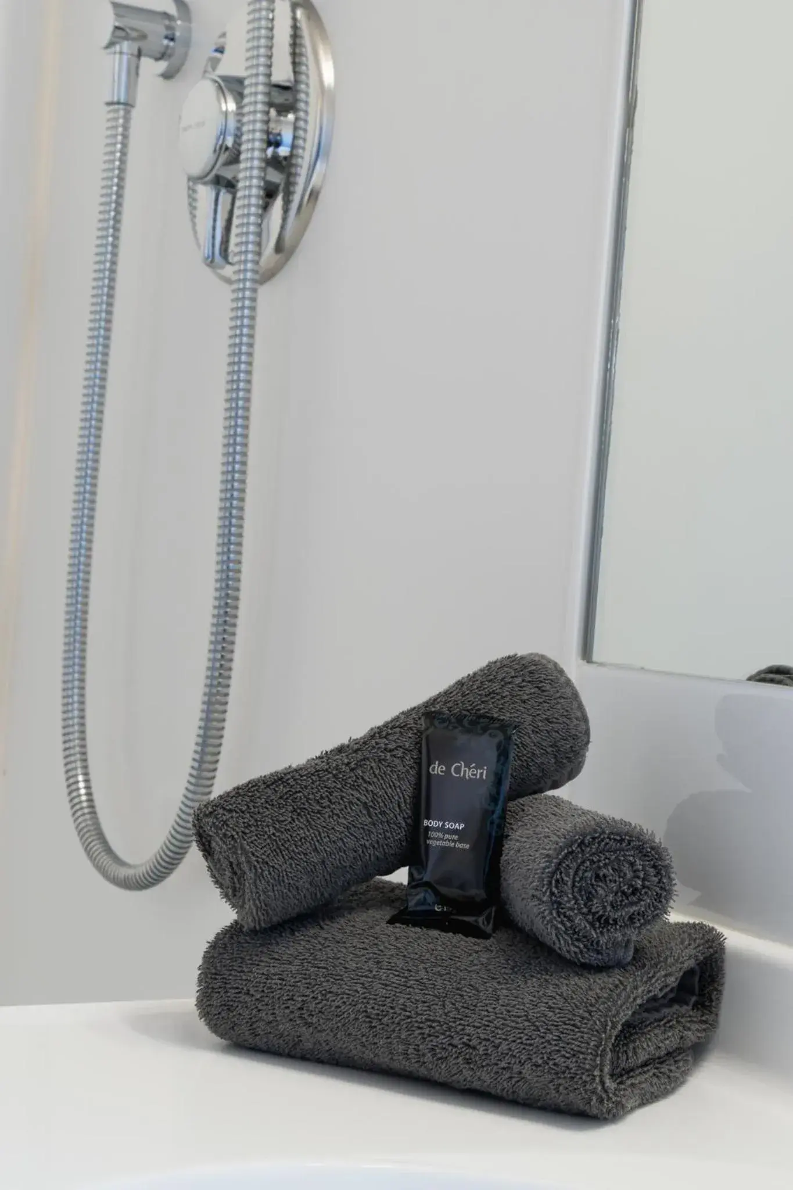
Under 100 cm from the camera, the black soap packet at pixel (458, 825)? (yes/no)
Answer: Yes.
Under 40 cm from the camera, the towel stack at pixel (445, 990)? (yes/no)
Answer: No.
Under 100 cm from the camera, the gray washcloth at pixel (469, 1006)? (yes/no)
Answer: Yes.
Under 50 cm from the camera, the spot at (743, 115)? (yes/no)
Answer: No.
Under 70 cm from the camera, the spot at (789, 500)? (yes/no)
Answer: No.
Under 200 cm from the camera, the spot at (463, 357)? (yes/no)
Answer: Yes.
